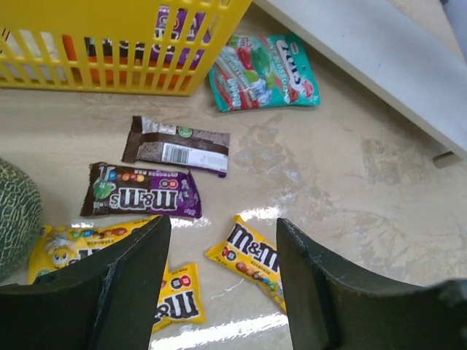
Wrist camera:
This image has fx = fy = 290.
Q1. If the left half of the photo were blacked out, could you still see the green netted melon?
A1. no

Q2. Would turning the camera left reduce the error in centring the yellow basket at (49, 36)?
A2. yes

Q3. From the camera's point of view, which way should the gripper move to reach the green netted melon, left or right?
A3. left

